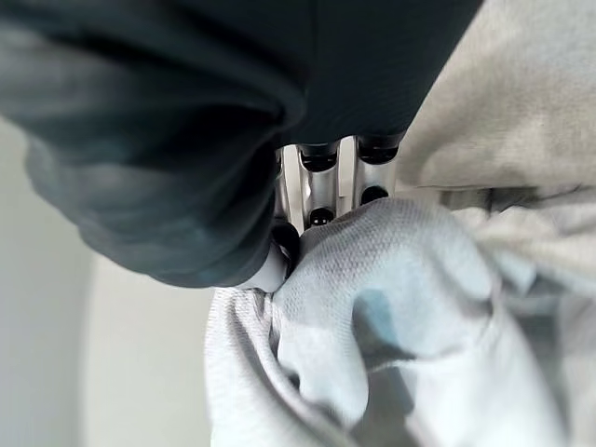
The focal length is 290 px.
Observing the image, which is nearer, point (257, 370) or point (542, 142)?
point (257, 370)

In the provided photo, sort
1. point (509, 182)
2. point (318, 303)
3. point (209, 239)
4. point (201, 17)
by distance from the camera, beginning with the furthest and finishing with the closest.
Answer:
point (509, 182) > point (318, 303) > point (209, 239) > point (201, 17)

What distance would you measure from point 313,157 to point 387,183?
0.040m

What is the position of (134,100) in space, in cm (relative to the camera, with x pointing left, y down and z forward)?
(2.0, -1.9, 4.0)

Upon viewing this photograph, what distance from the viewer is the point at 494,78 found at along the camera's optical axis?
15.9cm

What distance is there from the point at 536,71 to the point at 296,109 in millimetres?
164

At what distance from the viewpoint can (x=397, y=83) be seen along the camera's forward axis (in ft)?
0.207

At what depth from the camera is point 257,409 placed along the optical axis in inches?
3.52

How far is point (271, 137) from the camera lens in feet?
0.208

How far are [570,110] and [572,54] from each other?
0.092ft

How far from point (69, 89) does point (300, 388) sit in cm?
9.1

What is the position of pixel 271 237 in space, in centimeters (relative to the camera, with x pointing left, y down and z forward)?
(0.4, 0.0, 8.3)

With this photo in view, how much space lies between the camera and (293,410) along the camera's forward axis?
0.089m

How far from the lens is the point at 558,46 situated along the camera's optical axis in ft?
0.451

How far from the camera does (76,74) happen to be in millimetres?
37

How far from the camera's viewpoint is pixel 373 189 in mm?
129

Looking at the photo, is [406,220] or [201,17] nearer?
[201,17]

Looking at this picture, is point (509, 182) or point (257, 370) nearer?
point (257, 370)

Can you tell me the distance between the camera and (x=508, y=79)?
157mm

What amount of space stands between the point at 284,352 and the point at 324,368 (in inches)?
0.52

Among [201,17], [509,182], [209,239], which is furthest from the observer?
[509,182]

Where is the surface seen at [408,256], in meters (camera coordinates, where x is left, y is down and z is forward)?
(-0.035, 0.005, 0.083)

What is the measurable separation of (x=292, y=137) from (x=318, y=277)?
0.041 metres
